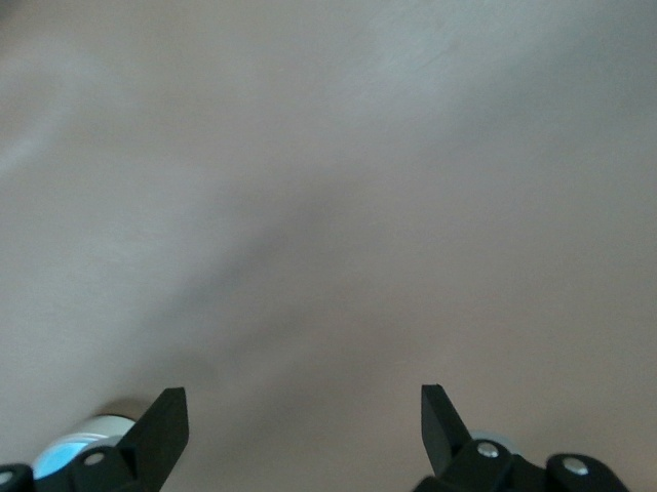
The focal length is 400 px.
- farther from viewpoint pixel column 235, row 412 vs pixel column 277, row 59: Pixel column 235, row 412
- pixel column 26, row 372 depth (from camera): 0.46 meters
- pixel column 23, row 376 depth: 0.46 meters
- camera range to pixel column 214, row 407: 0.46 meters
